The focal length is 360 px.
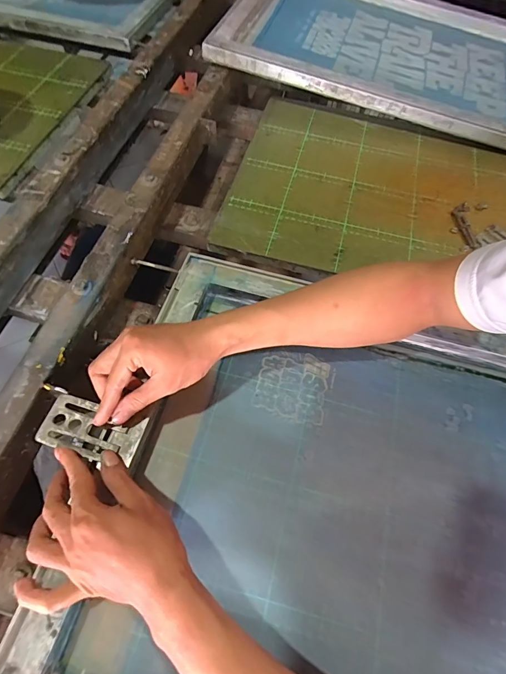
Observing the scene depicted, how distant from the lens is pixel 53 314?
1.378 ft

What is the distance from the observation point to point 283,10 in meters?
0.782

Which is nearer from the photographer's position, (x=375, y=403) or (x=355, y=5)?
(x=375, y=403)

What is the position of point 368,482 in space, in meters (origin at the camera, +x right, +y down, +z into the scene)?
(0.123, 0.154, 0.380)

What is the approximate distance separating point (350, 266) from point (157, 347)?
1.026 ft

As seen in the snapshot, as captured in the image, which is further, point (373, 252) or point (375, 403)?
point (373, 252)

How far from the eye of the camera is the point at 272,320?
0.376m

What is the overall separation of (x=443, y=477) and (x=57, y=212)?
1.982 ft

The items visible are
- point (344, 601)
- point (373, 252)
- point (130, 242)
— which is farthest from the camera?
point (373, 252)

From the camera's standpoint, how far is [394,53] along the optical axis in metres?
0.740

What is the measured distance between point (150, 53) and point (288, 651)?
0.926 m

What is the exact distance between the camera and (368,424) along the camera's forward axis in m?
0.407

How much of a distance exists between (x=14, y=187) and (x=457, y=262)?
0.656 m

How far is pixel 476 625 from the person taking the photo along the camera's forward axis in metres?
0.324

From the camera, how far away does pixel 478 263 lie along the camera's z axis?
324 mm

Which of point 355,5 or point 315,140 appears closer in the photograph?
point 315,140

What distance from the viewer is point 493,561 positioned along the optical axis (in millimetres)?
347

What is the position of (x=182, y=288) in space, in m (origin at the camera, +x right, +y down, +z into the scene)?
(-0.088, -0.061, 0.458)

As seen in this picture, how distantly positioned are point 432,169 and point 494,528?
1.821ft

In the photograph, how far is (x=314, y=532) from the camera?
35.9 centimetres

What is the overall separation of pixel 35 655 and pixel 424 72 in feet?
3.392

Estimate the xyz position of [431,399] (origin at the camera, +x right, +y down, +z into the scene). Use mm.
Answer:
(213, 75, 423)

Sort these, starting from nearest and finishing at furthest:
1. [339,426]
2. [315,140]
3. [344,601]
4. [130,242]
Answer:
[344,601]
[339,426]
[130,242]
[315,140]
